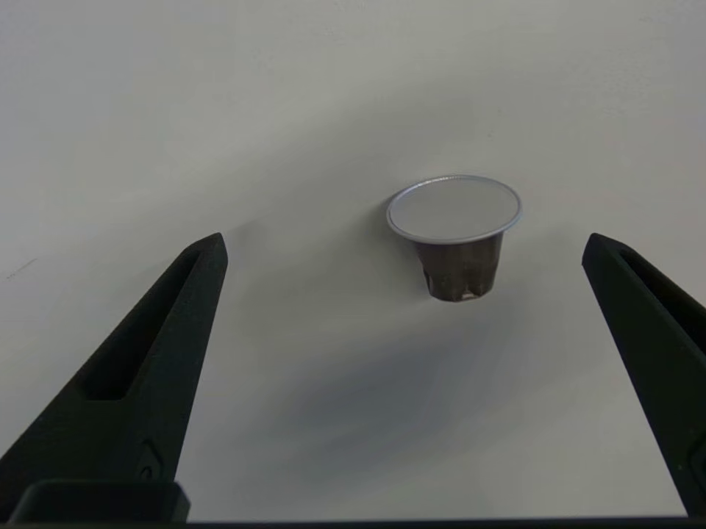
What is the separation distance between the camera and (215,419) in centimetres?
16.5

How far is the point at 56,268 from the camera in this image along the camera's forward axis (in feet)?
0.49

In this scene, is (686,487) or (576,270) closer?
(686,487)

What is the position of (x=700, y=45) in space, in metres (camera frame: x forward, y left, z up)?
(0.136, -0.103, 0.065)

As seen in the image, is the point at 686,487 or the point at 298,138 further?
the point at 298,138

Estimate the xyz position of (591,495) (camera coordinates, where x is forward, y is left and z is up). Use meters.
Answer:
(0.179, -0.093, -0.090)

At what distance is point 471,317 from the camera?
0.16 metres

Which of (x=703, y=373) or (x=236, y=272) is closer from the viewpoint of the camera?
(x=703, y=373)

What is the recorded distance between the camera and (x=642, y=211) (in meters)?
0.15

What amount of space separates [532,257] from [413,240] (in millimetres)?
50

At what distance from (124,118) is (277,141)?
1.71 inches

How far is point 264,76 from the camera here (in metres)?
0.14

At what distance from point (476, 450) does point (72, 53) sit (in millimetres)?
180

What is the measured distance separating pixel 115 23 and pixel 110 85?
0.02 m

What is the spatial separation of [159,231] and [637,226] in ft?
0.50

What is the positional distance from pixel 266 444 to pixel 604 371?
0.12m

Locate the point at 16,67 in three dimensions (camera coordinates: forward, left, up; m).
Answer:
(0.134, 0.092, 0.054)

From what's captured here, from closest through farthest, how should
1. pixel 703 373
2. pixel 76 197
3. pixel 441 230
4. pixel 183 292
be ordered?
pixel 703 373 < pixel 183 292 < pixel 441 230 < pixel 76 197

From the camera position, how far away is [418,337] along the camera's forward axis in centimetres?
15.9

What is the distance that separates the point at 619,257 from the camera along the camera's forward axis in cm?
10.7

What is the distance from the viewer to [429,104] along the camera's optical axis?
5.46 inches

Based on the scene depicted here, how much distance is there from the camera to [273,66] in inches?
5.32

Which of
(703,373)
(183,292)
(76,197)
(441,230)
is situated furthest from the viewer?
(76,197)
